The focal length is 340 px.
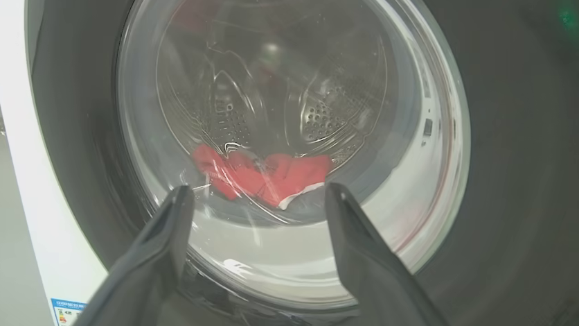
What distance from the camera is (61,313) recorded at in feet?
1.636

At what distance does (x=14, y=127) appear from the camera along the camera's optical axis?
0.349m

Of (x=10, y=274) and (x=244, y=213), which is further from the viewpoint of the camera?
(x=10, y=274)

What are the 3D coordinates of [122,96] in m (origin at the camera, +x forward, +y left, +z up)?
(0.364, 0.188, 0.074)

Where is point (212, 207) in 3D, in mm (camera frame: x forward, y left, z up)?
(442, 102, -60)

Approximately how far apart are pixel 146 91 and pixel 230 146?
13.0 centimetres

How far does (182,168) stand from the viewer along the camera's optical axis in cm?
43.0

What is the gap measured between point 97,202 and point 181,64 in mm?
189

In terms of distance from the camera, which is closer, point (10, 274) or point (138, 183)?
point (138, 183)

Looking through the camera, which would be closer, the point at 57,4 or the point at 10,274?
the point at 57,4

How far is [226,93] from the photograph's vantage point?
42.4cm

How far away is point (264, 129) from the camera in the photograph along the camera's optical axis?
0.444m

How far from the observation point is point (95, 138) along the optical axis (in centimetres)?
35.3

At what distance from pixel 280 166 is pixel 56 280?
374 mm

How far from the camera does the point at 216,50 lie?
1.290 ft

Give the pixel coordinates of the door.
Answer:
(541, 105)

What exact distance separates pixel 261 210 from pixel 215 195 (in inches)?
2.55

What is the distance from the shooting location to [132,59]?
1.152 feet
